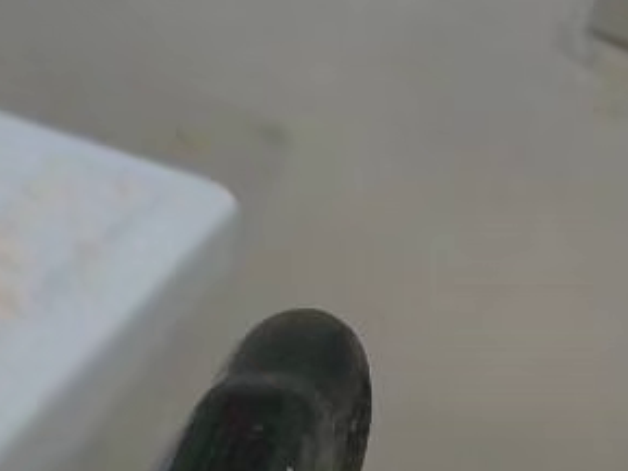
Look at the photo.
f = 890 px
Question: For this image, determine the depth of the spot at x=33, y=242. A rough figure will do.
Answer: 41 centimeters

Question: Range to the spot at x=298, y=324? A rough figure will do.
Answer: 10 centimeters

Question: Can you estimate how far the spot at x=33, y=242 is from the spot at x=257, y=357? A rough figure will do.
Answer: 35 centimeters

